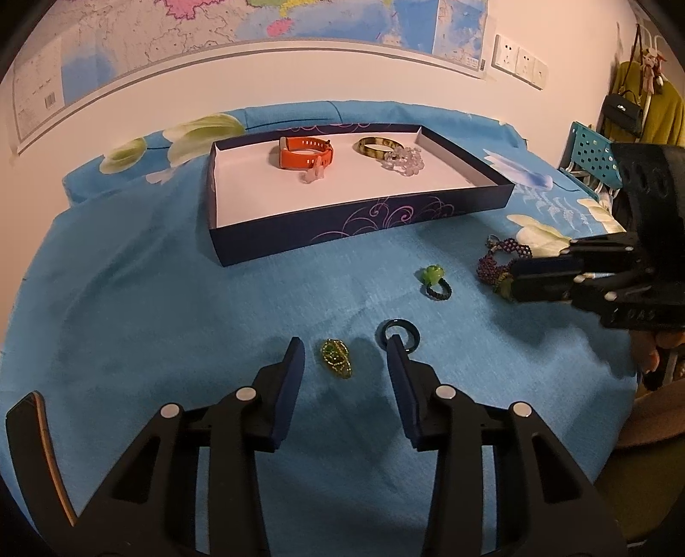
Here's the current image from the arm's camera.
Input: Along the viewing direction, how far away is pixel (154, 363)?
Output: 0.113 m.
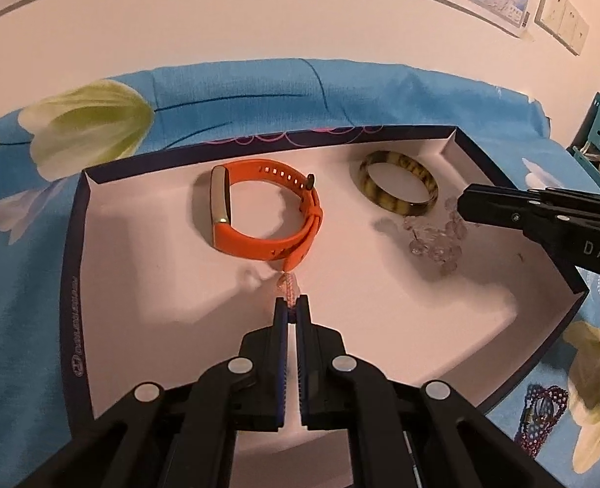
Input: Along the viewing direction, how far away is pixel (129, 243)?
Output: 0.148 m.
